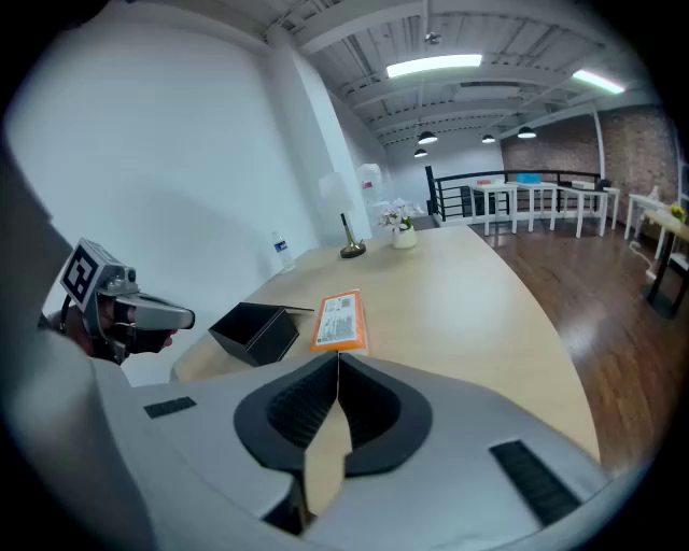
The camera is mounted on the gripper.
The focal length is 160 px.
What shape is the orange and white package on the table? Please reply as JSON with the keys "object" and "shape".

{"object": "orange and white package", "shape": "rectangular"}

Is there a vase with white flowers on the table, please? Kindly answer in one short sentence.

Yes, there is a vase with white flowers on the table.

Which one is more in the foreground, point (218, 258) or the pack @ (339, 321)? Use a full sentence.

Depth-wise, of point (218, 258) and the pack @ (339, 321), the nearer is the pack @ (339, 321).

distance from camera to point (357, 282)? Roughly is fine. Use a full sentence.

The estimated depth of point (357, 282) from the camera is 55 centimetres.

the depth at point (436, 150)? Roughly is fine. Tell me briefly.

Point (436, 150) sits 414 centimetres from the camera.

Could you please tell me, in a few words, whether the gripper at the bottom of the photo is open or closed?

Slightly open

Depth order question: does point (361, 210) come after point (383, 158) going away from the camera?

no

